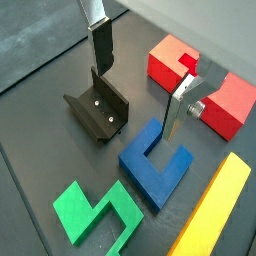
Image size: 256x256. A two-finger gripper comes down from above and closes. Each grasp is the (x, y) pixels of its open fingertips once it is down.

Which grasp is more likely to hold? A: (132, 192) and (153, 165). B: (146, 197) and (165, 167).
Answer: A

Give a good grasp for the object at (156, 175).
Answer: [[134, 196], [156, 167]]

